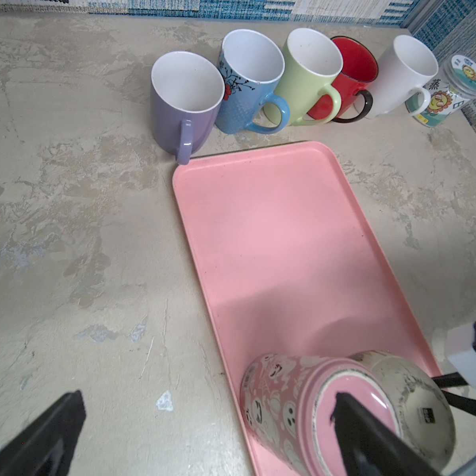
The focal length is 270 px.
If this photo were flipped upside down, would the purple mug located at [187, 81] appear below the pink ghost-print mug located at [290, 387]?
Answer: yes
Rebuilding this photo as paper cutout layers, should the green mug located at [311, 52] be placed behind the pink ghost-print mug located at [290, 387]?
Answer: yes
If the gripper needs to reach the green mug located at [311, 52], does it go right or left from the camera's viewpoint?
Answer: right
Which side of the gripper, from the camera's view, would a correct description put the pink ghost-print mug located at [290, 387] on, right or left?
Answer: right
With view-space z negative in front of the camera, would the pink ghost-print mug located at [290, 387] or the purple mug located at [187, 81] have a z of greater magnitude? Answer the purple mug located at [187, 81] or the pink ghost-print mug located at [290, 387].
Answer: the purple mug
